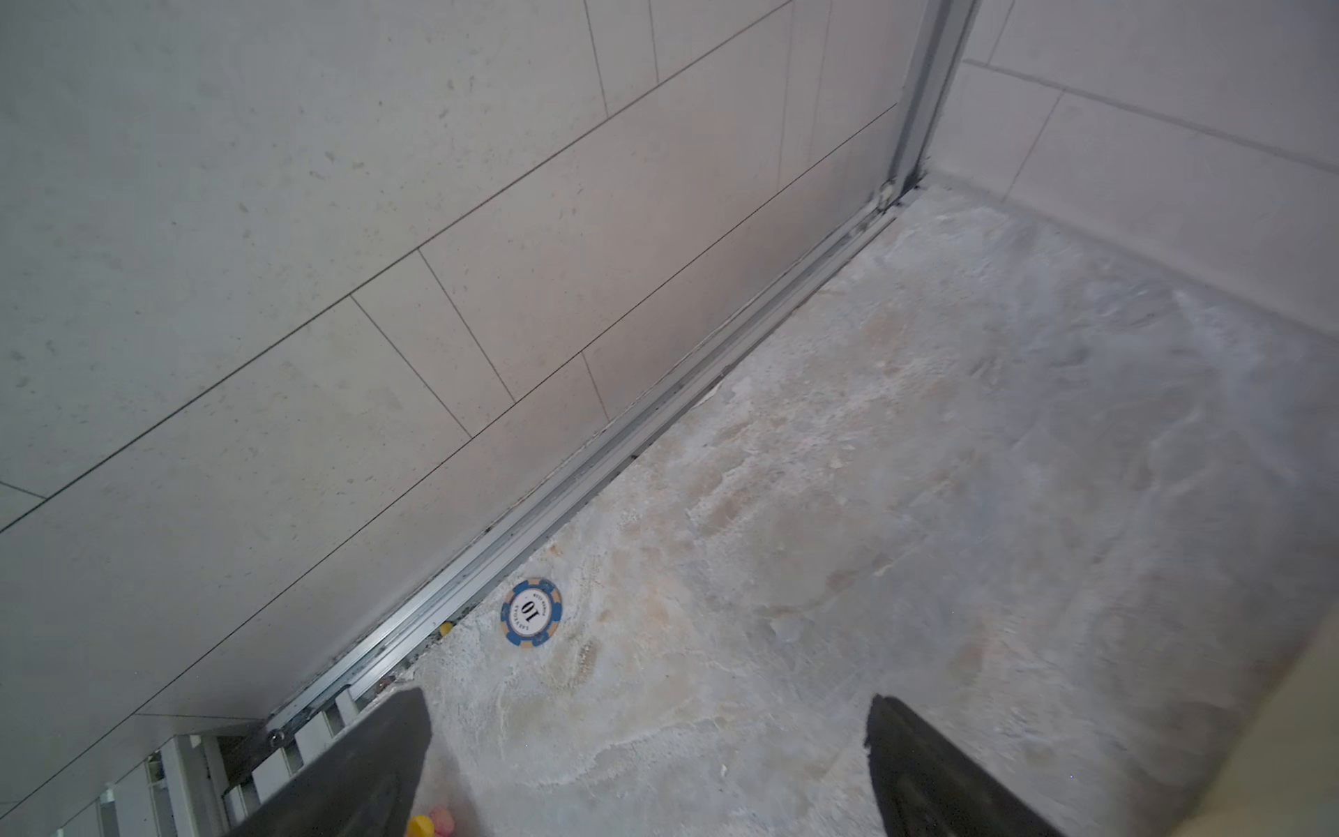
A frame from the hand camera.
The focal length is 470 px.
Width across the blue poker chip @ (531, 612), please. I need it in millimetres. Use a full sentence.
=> The breadth of the blue poker chip @ (531, 612) is about 39mm.
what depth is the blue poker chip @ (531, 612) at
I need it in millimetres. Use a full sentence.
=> Looking through the camera, the blue poker chip @ (531, 612) is about 292mm away.
